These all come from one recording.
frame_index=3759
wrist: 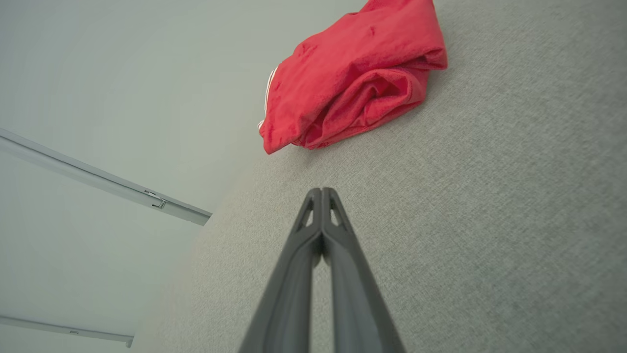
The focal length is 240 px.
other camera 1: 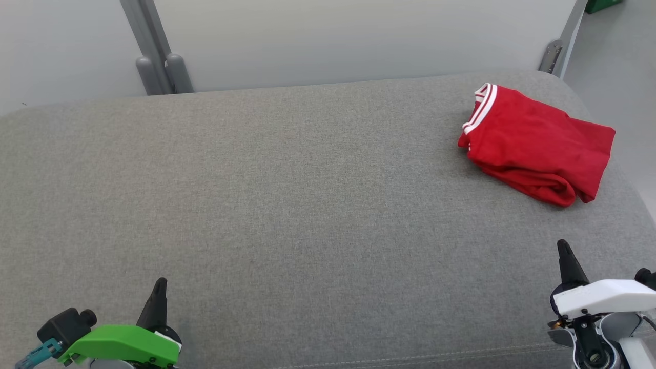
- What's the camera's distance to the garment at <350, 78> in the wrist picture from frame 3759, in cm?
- It's about 20 cm away.
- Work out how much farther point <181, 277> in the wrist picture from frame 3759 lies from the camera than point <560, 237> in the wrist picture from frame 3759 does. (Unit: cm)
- I'd say 34 cm.
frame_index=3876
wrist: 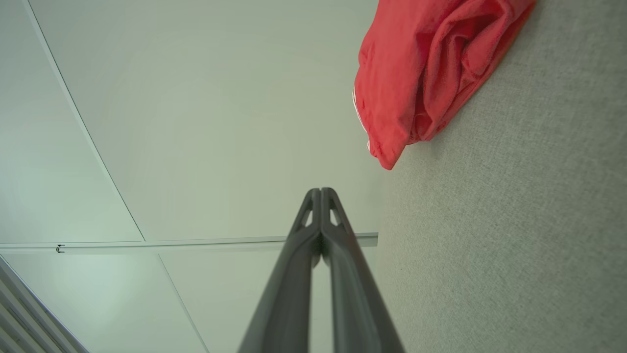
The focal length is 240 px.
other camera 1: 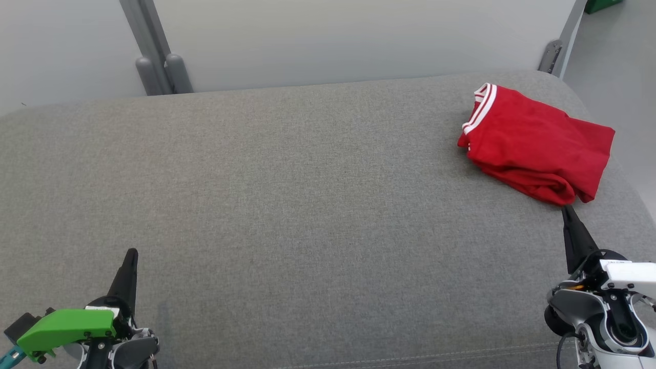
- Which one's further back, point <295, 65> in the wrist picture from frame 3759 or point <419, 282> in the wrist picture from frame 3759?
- I'd go with point <295, 65> in the wrist picture from frame 3759.
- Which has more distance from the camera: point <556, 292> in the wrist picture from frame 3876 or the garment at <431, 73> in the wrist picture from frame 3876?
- That's the garment at <431, 73> in the wrist picture from frame 3876.
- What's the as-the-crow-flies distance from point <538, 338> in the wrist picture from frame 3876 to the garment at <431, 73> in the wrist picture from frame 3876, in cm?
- Looks like 18 cm.
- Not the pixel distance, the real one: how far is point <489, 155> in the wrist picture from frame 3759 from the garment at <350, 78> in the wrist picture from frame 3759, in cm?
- I'd say 12 cm.
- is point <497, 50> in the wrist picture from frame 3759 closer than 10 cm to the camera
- nope
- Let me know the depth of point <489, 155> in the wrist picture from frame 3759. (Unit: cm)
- Looks like 15 cm.
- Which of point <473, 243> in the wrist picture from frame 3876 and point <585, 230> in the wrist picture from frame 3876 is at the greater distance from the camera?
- Probably point <473, 243> in the wrist picture from frame 3876.
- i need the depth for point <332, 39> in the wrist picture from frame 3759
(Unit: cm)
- Looks like 24 cm.
